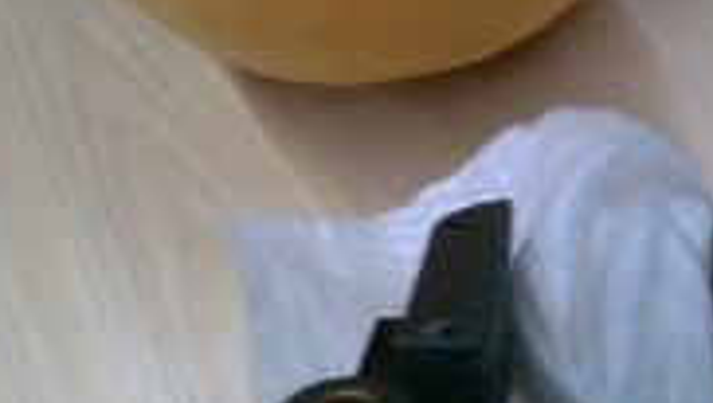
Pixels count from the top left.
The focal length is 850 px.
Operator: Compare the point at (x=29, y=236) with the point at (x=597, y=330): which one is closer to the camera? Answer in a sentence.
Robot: Of the point at (x=597, y=330) and the point at (x=29, y=236), the one nearer the lens is the point at (x=597, y=330).
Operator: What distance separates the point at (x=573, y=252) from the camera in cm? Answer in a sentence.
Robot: The camera's distance to the point at (x=573, y=252) comes out to 9.8 centimeters.
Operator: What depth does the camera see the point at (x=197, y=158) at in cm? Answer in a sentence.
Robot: Along the camera's viewing axis, the point at (x=197, y=158) is 21.4 centimeters out.
